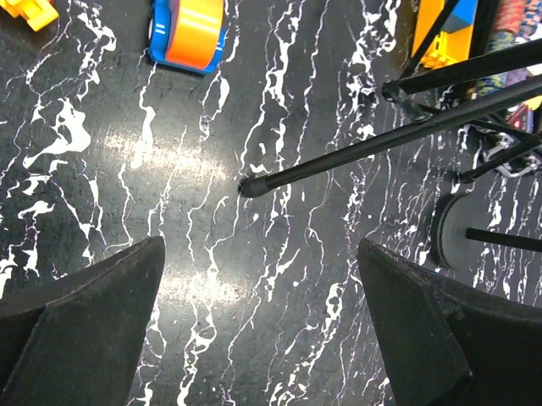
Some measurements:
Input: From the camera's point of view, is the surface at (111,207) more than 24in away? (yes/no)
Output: no
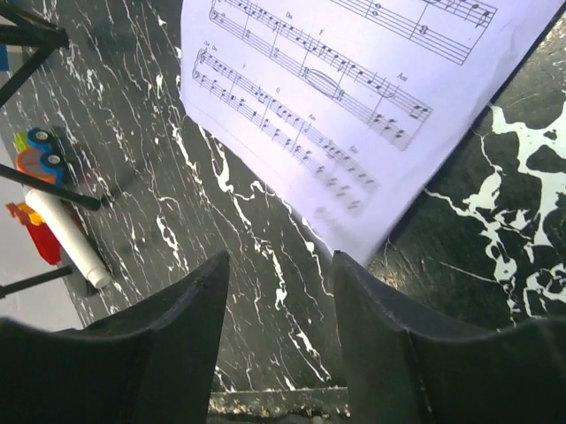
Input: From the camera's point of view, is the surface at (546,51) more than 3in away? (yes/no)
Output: yes
